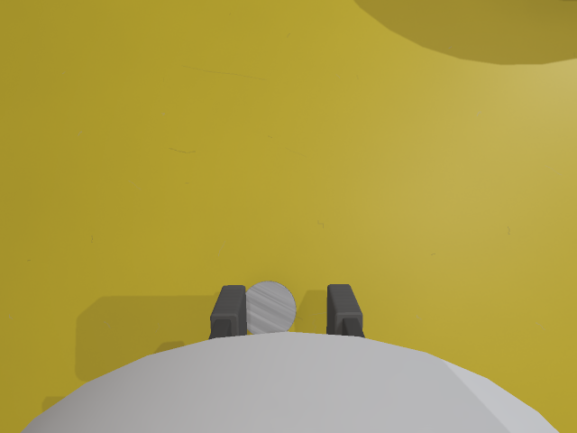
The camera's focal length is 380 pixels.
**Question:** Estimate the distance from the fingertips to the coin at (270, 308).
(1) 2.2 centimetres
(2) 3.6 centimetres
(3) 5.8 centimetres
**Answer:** (1)

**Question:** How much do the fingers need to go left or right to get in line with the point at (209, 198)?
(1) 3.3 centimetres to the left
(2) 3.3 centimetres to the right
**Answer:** (1)

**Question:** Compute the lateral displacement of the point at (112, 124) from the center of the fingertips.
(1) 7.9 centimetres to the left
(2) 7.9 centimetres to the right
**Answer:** (1)

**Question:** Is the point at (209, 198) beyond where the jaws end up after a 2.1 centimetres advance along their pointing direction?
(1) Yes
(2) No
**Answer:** (1)

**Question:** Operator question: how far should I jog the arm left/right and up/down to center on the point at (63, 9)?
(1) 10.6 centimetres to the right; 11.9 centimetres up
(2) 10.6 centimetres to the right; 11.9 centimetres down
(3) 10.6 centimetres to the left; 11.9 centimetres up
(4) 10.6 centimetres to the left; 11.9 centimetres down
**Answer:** (3)

